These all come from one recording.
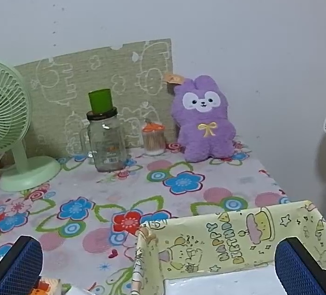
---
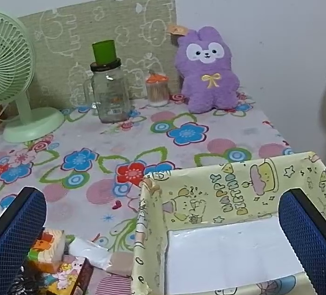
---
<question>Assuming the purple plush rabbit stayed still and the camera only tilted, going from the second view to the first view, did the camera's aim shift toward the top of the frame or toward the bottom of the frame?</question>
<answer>toward the top of the frame</answer>
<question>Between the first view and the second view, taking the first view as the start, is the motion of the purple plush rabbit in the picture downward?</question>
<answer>no</answer>
